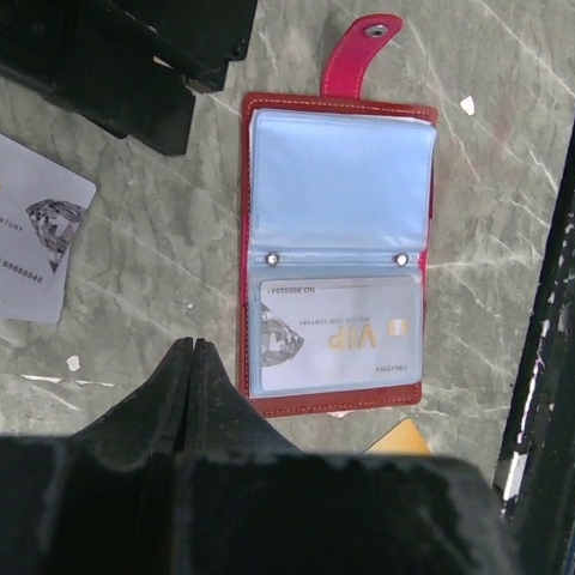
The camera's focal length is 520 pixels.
1. will need to grip the thin credit card at (340, 324), how wide is it
Measure in centimeters. Tell me briefly.
Just about 5.6 centimetres.
2. Kindly provide the distance between the red card holder at (373, 30) and the thin credit card at (340, 324). Measure in centimeters. Tell me briefly.
Straight line: 13.5 centimetres.
